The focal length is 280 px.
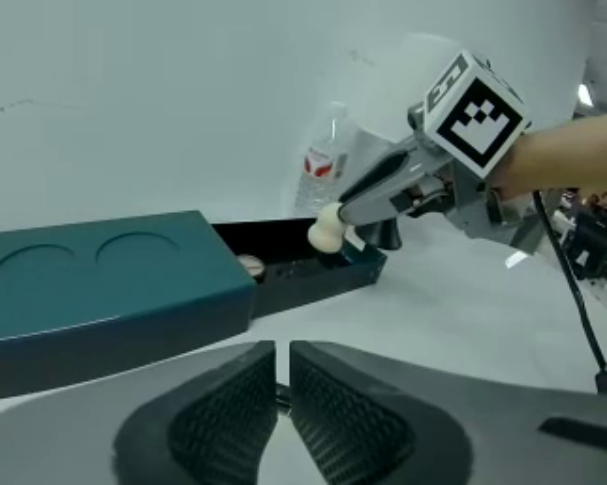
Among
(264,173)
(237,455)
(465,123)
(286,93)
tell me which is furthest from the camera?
(264,173)

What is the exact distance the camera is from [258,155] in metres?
0.437

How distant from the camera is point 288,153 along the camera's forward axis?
18.28 inches

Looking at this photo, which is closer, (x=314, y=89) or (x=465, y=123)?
(x=465, y=123)

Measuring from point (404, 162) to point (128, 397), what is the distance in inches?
10.55

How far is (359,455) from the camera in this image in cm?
7.5

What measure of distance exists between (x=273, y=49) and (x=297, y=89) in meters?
0.074

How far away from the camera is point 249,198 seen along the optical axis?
47.4 cm

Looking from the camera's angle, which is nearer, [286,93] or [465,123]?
[465,123]

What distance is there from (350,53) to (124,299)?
478 mm

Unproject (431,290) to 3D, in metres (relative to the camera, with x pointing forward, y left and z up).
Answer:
(0.439, -0.204, -0.079)

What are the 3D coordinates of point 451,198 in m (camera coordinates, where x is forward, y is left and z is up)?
(0.253, -0.142, 0.039)

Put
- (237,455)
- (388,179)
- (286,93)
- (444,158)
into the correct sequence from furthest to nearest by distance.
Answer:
(286,93) > (388,179) > (444,158) > (237,455)

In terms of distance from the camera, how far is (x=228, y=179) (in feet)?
1.424

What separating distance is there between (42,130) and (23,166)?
2.23 inches

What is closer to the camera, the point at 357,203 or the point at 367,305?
the point at 357,203

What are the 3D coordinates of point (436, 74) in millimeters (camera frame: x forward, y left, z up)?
(337, -191, 230)

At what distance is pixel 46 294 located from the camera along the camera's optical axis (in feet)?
0.576

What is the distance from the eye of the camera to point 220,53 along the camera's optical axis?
1.051ft

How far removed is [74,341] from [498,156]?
35.3cm

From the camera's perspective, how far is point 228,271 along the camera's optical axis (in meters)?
0.265

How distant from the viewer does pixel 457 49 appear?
321 mm

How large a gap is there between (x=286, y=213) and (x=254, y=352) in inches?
17.32
